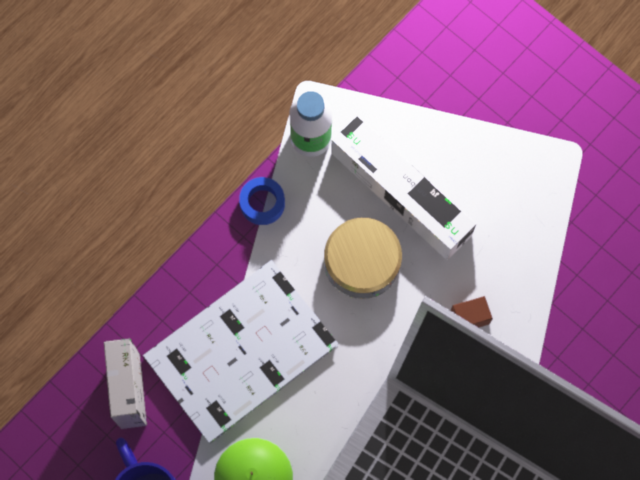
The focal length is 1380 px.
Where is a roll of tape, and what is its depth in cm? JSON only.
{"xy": [260, 186], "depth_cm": 154.1}
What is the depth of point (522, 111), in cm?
158.2
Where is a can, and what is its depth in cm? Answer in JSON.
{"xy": [362, 258], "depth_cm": 149.5}
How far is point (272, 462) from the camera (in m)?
1.398
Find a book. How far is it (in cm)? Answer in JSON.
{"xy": [240, 351], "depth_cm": 148.9}
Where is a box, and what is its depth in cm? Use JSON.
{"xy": [125, 384], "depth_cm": 140.9}
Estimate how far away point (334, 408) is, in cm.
148.4
